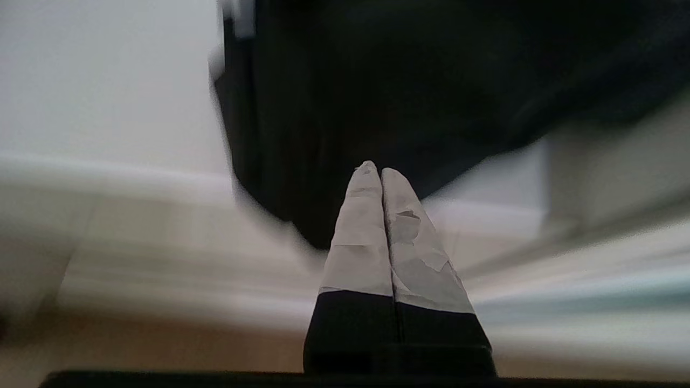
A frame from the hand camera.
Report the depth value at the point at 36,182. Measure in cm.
About 31.4 cm.
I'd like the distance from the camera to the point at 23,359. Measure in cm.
About 69.6 cm.
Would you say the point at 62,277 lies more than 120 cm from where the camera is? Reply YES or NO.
NO.
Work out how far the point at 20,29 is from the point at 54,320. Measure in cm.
About 59.2 cm.
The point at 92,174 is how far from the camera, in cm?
About 31.9 cm.
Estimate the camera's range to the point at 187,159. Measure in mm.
About 333 mm.
